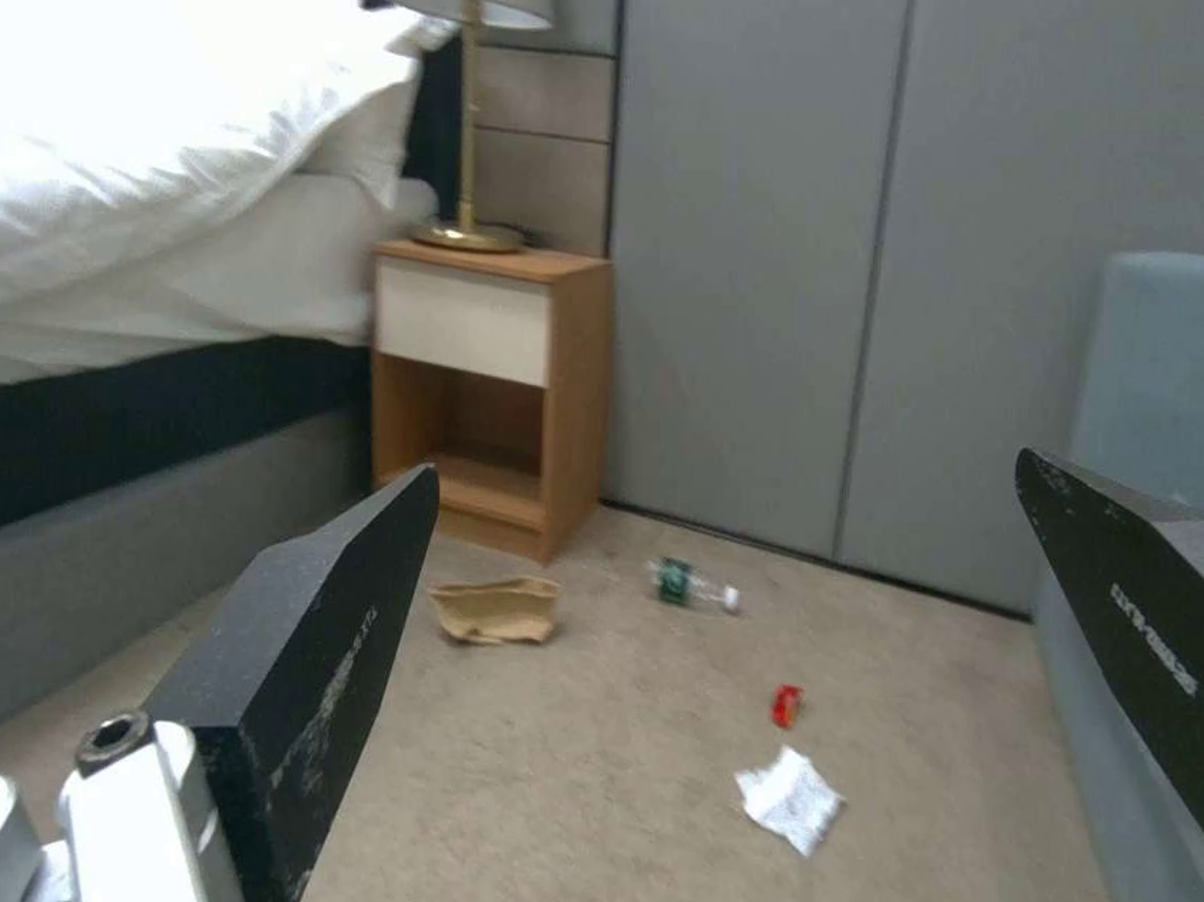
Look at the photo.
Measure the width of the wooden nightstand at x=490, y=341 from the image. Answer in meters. 0.496m
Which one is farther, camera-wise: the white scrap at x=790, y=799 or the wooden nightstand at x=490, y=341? The wooden nightstand
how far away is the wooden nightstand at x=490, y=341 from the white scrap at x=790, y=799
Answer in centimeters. 82.9cm
